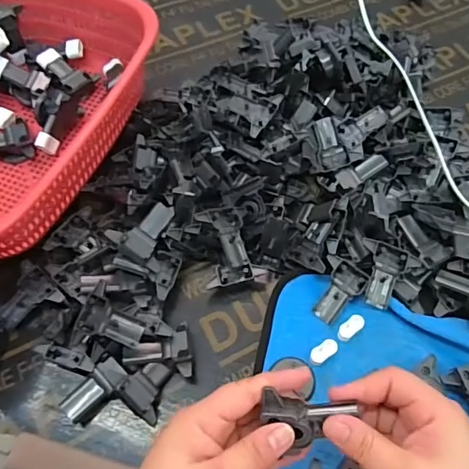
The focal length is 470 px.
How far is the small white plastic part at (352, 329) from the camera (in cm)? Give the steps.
Edges: (338, 338), (363, 317)
Actual size ≈ 3.0 cm
Apparent size = √((363 - 338)² + (338 - 317)²) = 33 px
Depth = focal length · actual size / apparent size = 470 · 3.0 / 33 = 42.7 cm
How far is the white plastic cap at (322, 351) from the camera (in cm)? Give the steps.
Edges: (310, 361), (336, 342)
Actual size ≈ 2.9 cm
Apparent size = √((336 - 310)² + (361 - 342)²) = 32 px
Depth = focal length · actual size / apparent size = 470 · 2.9 / 32 = 42.6 cm
